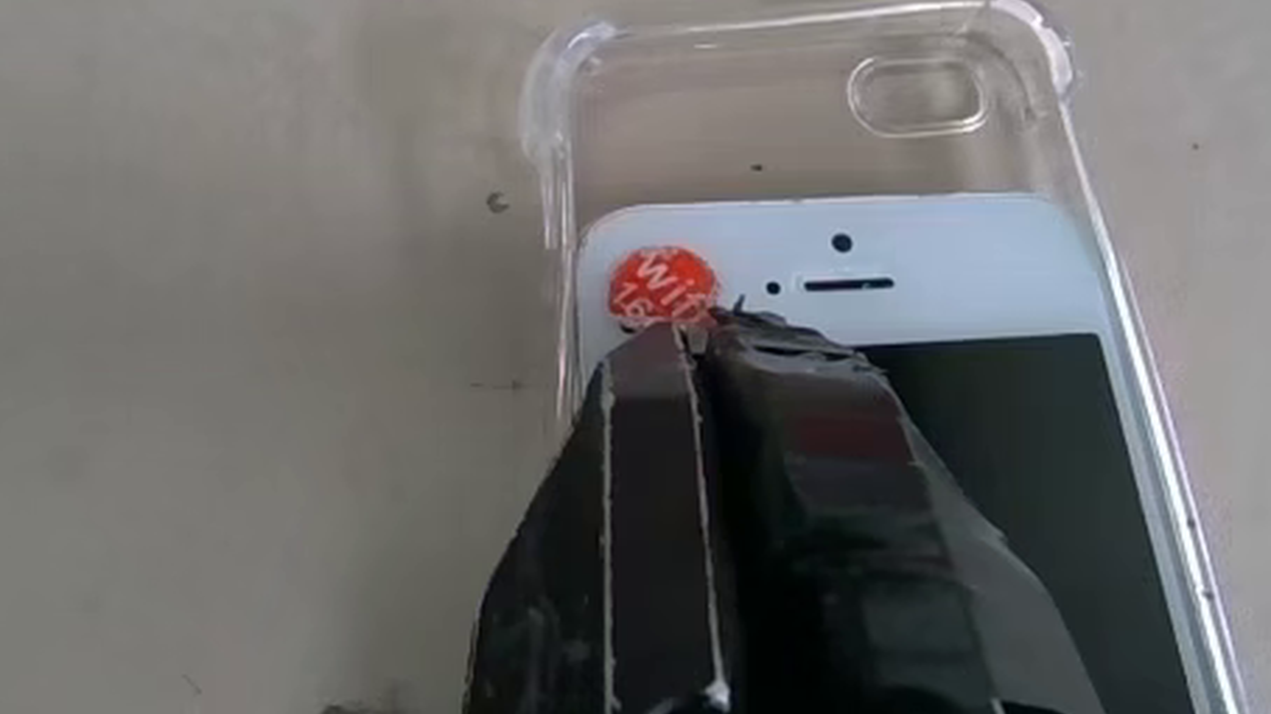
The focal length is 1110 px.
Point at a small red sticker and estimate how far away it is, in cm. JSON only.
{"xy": [662, 289], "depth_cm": 10.1}
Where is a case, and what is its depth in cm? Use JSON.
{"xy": [788, 65], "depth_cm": 11.4}
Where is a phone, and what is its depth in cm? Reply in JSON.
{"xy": [886, 264], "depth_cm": 10.3}
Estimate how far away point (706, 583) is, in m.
0.062
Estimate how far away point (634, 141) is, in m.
0.111
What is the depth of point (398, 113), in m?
0.110
